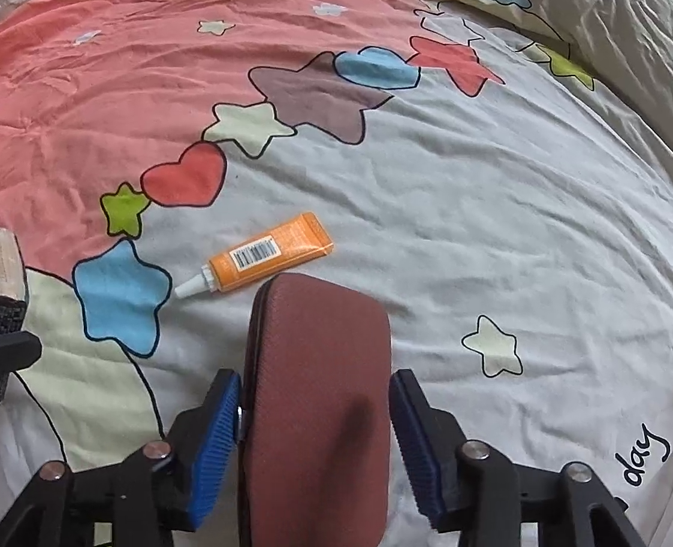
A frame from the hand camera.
Input: Find the real distance, not the image one, between pixel 472,8 and the maroon zippered case at 320,429.
[A] 41.6 cm [B] 82.7 cm [C] 164.5 cm [D] 20.9 cm
Output: [A]
Input: Now find how far pixel 192,545 is from pixel 320,490.
[A] 7.2 cm [B] 11.6 cm [C] 4.5 cm
Output: [A]
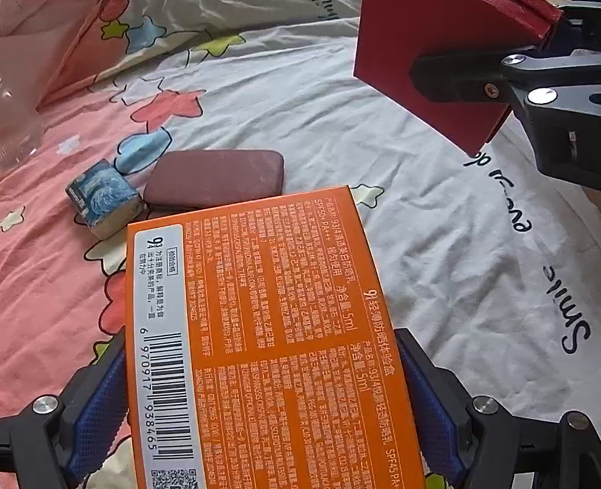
Input: Find the real distance, not the image one, between the blue tissue pack at 103,199 and pixel 305,140.
[A] 155.4 cm [B] 74.9 cm [C] 36.1 cm [D] 17.4 cm
Output: [D]
Input: Now find how far the maroon case at 217,184 is from the orange box at 267,363.
[A] 19.1 cm [B] 31.8 cm [C] 52.9 cm [D] 11.5 cm
Output: [A]
